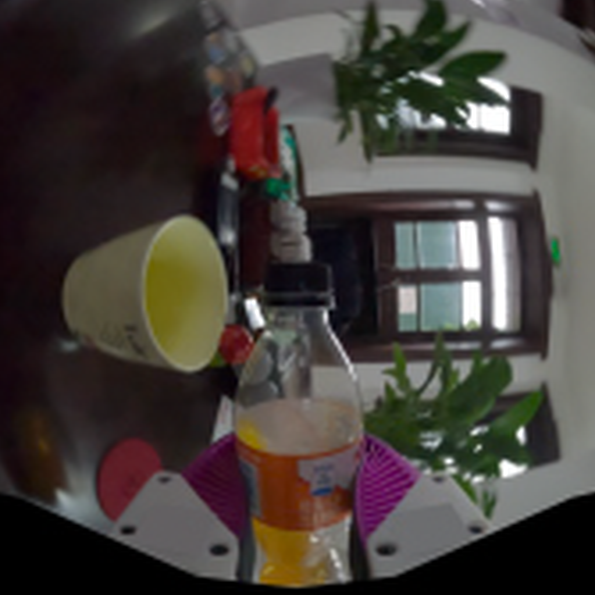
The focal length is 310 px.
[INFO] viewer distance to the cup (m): 0.22
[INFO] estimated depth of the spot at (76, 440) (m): 0.17
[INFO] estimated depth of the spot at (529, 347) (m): 2.73
